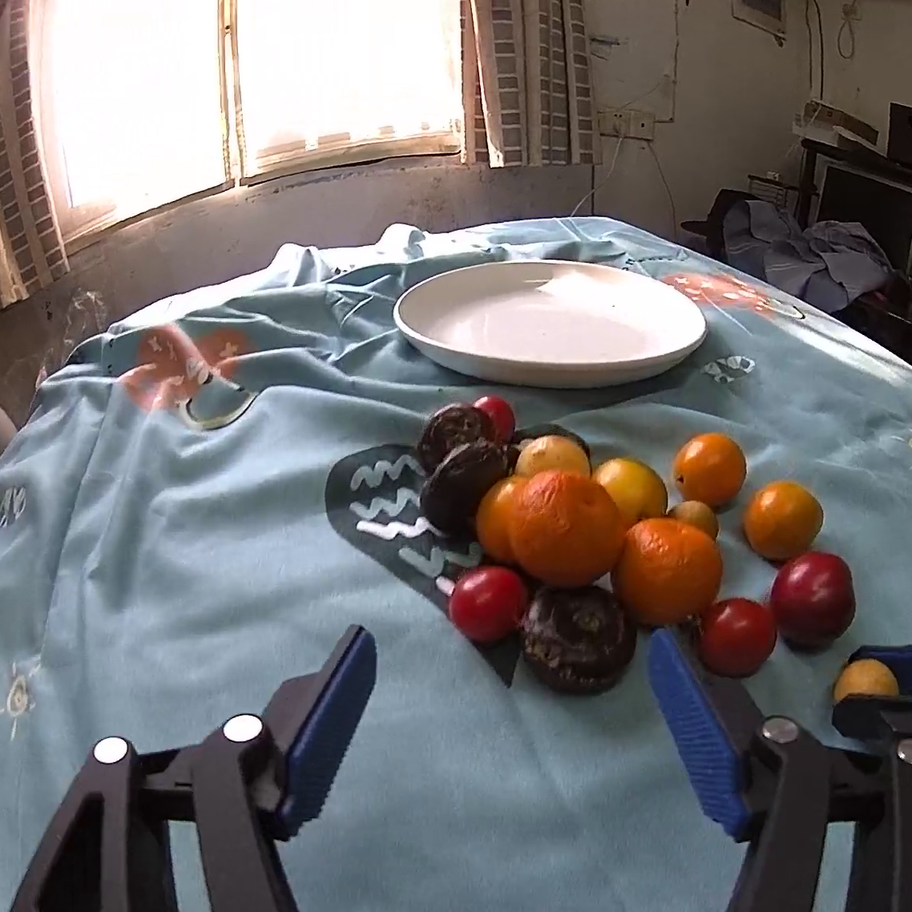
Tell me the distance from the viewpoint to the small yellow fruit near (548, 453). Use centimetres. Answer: 23.1 centimetres
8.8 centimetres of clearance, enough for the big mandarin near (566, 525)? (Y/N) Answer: Y
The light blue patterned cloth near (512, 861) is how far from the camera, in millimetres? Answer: 125 millimetres
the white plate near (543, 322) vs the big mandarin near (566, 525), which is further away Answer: the white plate
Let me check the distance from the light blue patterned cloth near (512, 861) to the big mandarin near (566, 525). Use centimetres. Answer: 11.6 centimetres
